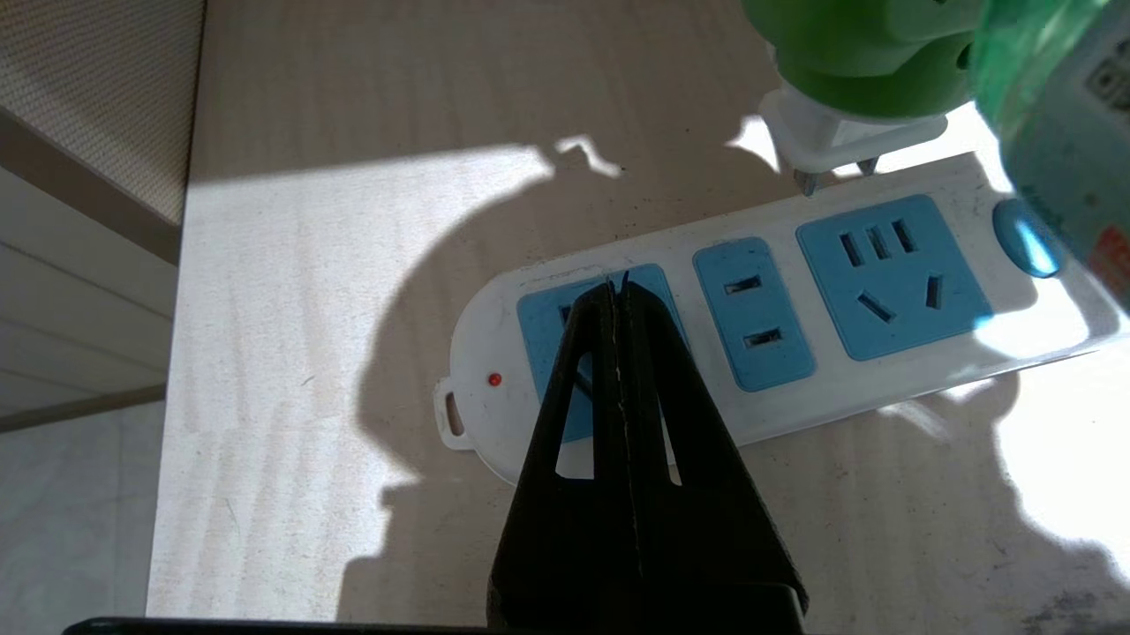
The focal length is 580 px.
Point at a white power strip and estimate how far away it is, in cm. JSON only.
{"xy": [1057, 318], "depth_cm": 13.7}
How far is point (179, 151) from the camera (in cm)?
18.7
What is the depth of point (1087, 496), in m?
0.143
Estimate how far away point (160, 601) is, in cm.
15.3
